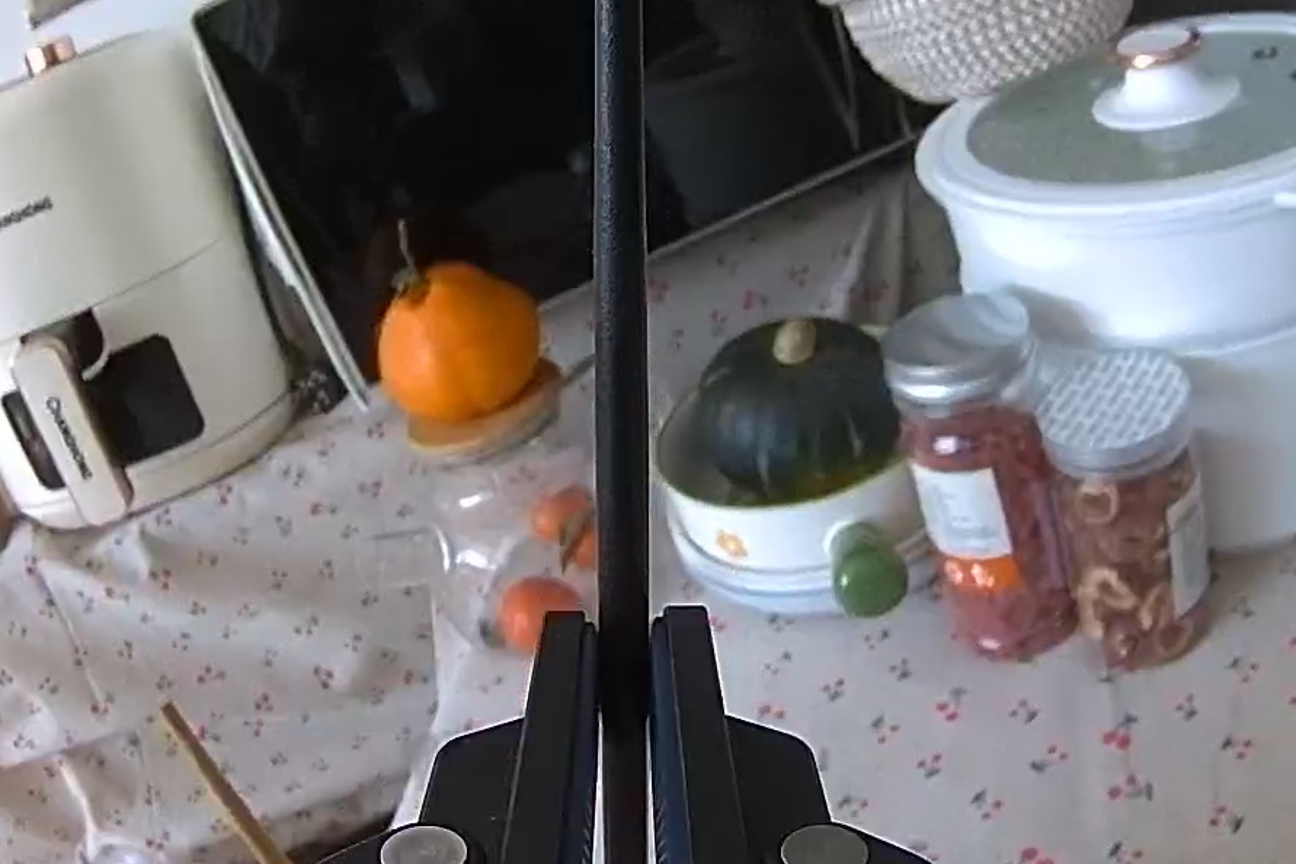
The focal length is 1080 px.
1. Suppose the white pot seen at (x=1209, y=192) gets flicked horizontally so it leaves the picture as soon as possible. Does it go right or left?
right
2. If the camera were focused on the long handle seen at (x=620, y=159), would switching to the squash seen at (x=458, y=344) mean focusing nearer?
no
3. Suppose a radar at the camera lens pinged once. Would the echo off the long handle arrive before the echo off the squash?
yes
